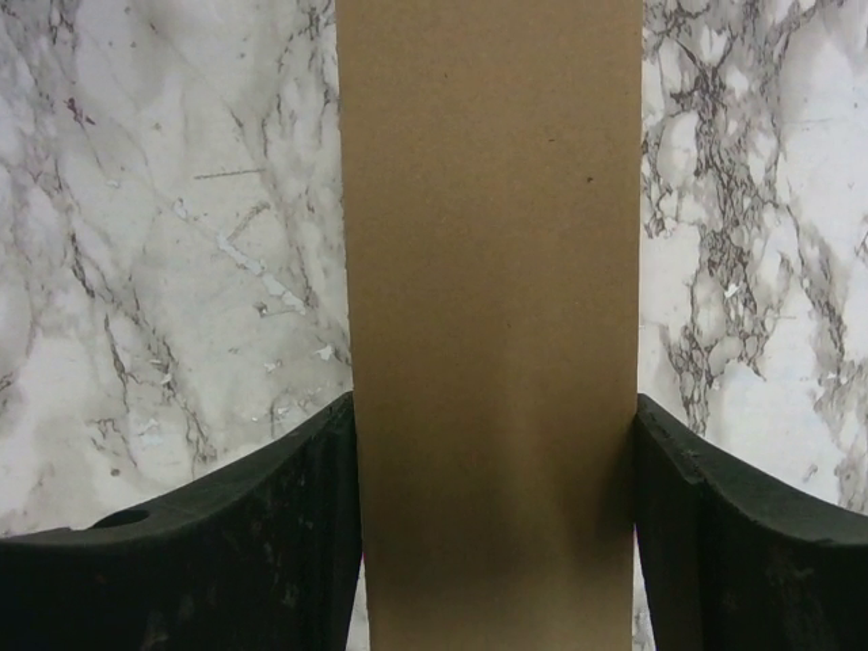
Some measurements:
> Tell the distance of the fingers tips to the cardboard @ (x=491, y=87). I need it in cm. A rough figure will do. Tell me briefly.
Around 7 cm to the cardboard.
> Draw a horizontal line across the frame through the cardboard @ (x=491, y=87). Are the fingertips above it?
No.
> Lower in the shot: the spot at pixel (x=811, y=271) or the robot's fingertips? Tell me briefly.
The robot's fingertips are lower in the shot.
